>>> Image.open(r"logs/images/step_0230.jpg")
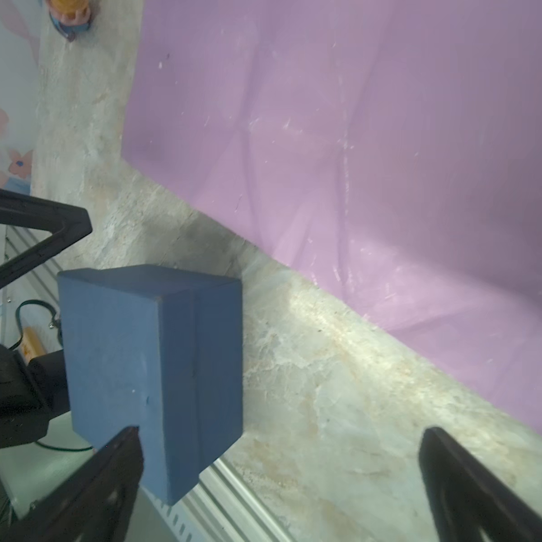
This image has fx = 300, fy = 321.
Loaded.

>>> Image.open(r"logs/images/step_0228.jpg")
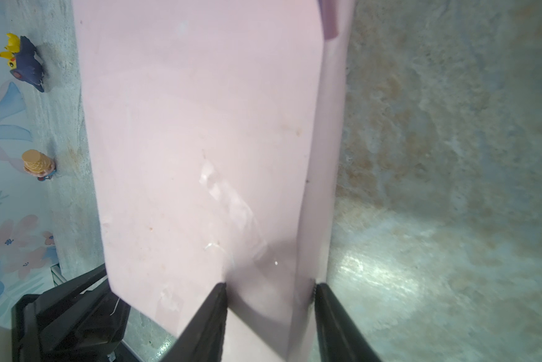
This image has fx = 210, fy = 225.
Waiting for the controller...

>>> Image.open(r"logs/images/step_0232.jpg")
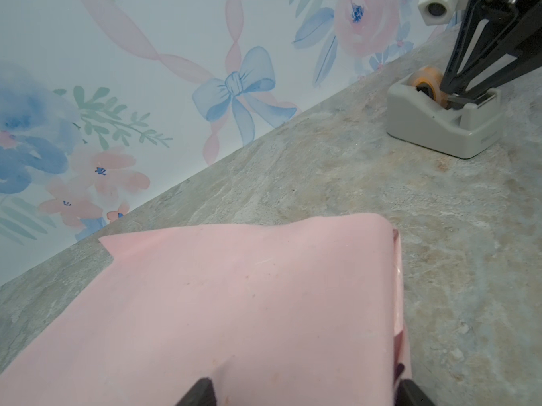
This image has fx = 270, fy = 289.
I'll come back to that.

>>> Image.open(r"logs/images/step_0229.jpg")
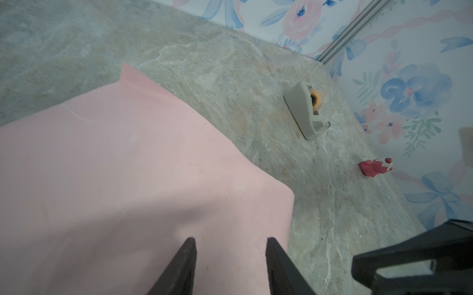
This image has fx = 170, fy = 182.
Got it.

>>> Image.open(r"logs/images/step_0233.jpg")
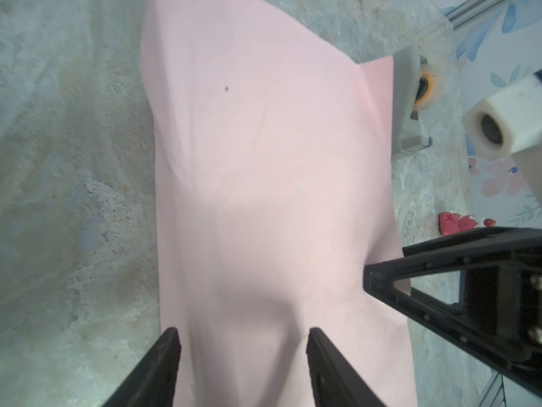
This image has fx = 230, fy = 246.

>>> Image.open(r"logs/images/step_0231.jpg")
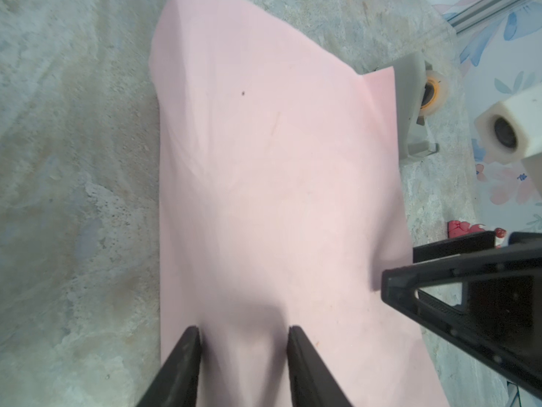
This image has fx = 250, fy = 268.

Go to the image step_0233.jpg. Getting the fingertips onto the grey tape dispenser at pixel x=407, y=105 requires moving 197 millimeters right, 69 millimeters up and 231 millimeters forward.
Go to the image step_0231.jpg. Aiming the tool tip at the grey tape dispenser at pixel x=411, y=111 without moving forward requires 195 millimeters right and 42 millimeters up.
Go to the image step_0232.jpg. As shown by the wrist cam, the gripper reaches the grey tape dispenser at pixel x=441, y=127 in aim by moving up.
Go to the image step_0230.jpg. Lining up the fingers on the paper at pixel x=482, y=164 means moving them 97 millimeters right and 65 millimeters up.
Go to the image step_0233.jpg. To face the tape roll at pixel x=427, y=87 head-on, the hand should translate 217 millimeters right and 87 millimeters up.
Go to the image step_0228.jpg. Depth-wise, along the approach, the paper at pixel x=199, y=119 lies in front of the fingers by 16 millimeters.
